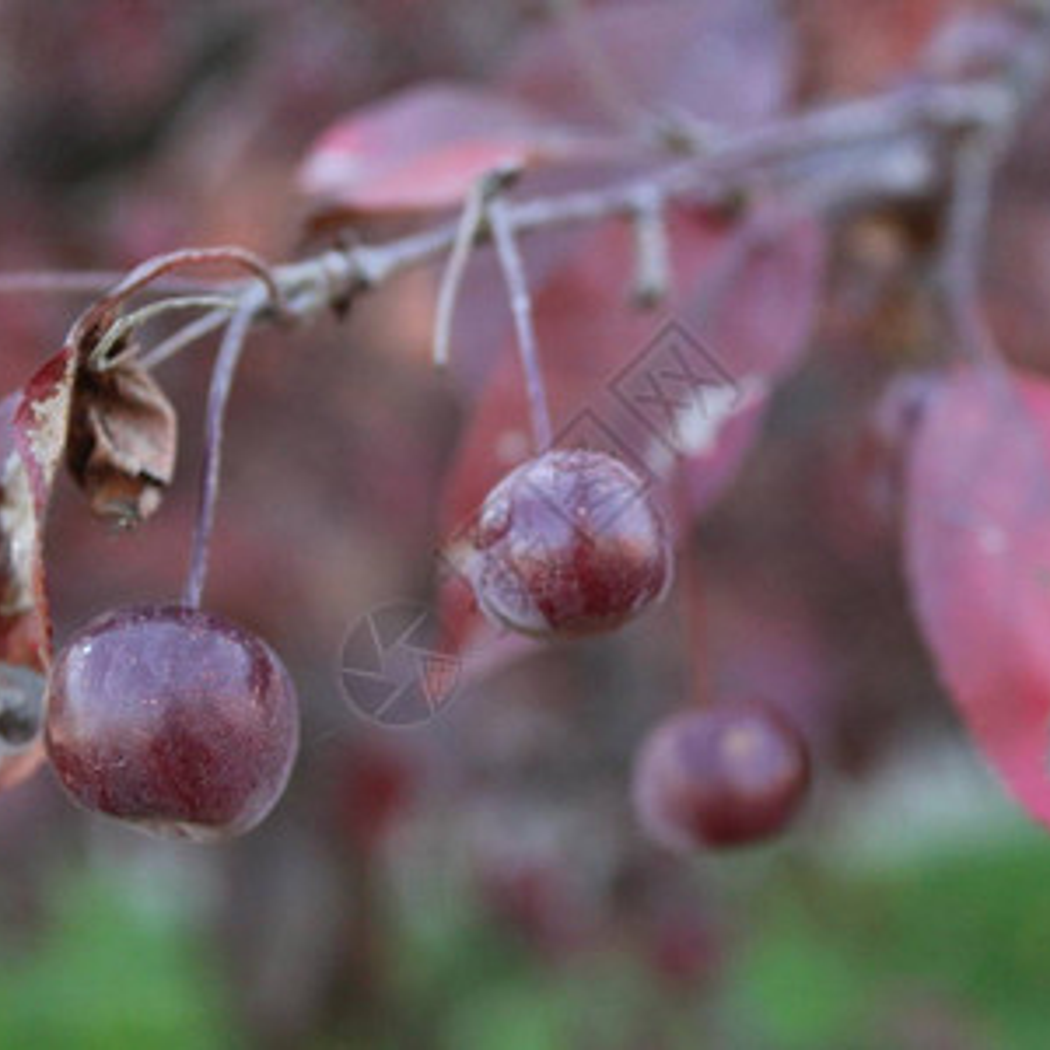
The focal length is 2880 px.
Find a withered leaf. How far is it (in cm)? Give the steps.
Pixel: (15, 544)
Opposite edges: (1, 785), (50, 358)
Size in pixels = √((50 - 1)² + (785 - 358)²) = 430 px
Physical size ≈ 2.2 cm
Distance from the camera = focal length × physical size / size in pixels = 2880 × 2.2 / 430 = 14.7 cm
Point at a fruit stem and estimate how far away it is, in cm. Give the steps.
Pixel: (215, 449)
Opposite edges: (190, 607), (243, 309)
Size in pixels = √((243 - 190)² + (607 - 309)²) = 303 px
Physical size ≈ 1.5 cm
Distance from the camera = focal length × physical size / size in pixels = 2880 × 1.5 / 303 = 14.3 cm
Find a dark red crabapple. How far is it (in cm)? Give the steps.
Pixel: (173, 722)
Opposite edges: (50, 673), (288, 768)
Size in pixels = √((288 - 50)² + (768 - 673)²) = 256 px
Physical size ≈ 1.2 cm
Distance from the camera = focal length × physical size / size in pixels = 2880 × 1.2 / 256 = 13.5 cm
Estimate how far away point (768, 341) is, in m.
0.190
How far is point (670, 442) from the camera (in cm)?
17.7
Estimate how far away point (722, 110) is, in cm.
21.0
